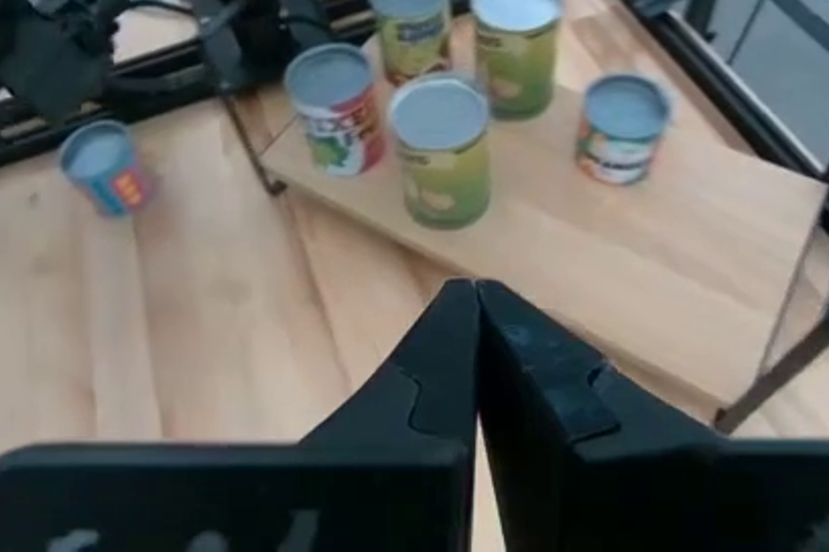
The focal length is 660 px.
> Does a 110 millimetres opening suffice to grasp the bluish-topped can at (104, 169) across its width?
yes
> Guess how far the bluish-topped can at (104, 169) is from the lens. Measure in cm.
approx. 55.6 centimetres
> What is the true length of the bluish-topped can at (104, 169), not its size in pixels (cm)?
approx. 8.6 centimetres
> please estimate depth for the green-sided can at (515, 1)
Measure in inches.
approx. 19.6 inches
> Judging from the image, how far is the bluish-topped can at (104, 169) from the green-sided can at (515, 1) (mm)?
approx. 364 millimetres
